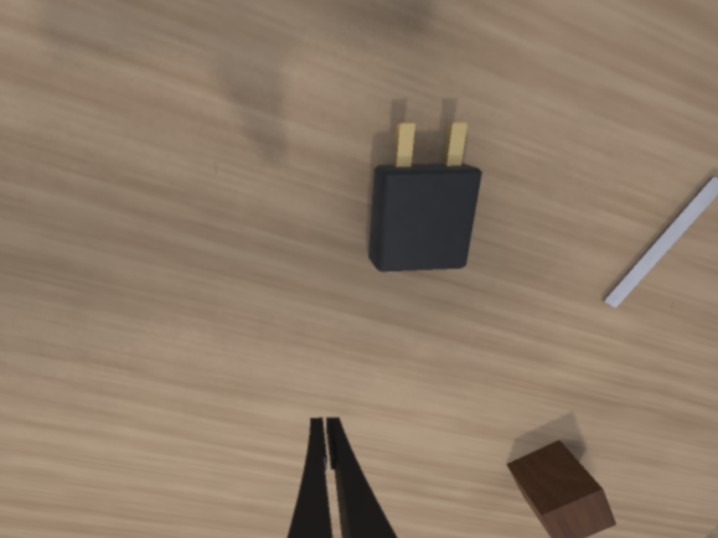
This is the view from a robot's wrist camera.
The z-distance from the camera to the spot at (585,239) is 228 millimetres.
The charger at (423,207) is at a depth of 180 millimetres.
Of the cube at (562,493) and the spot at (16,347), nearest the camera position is the spot at (16,347).
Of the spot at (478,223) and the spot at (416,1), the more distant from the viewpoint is the spot at (478,223).
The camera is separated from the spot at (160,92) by 154 millimetres.
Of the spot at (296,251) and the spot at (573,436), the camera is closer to the spot at (296,251).
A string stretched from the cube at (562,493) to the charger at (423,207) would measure 196 millimetres.
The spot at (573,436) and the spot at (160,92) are 310 millimetres apart.
